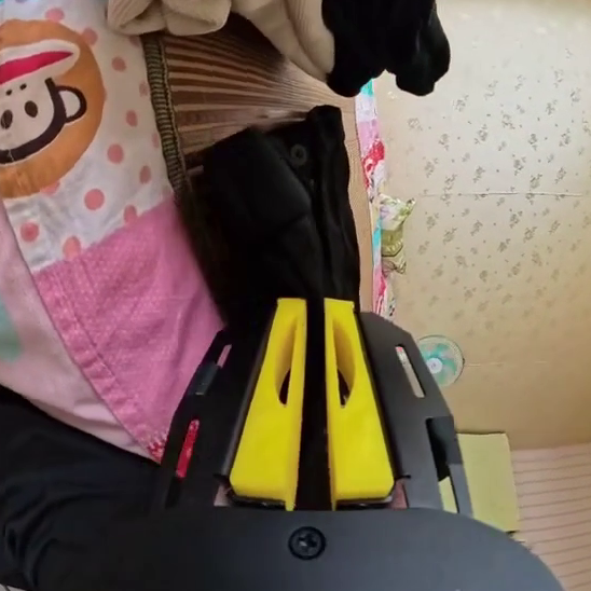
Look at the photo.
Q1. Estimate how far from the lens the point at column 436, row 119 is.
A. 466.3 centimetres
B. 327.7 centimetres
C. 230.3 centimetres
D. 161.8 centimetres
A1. D

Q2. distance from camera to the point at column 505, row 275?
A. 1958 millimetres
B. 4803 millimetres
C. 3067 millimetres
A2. A

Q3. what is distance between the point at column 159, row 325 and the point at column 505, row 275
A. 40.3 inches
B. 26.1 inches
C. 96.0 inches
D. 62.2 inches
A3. C

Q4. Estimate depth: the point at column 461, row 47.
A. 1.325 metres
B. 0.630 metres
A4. A

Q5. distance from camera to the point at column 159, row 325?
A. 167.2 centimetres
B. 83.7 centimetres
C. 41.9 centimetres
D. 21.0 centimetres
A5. D

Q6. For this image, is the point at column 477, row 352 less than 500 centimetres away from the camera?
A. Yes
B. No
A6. A

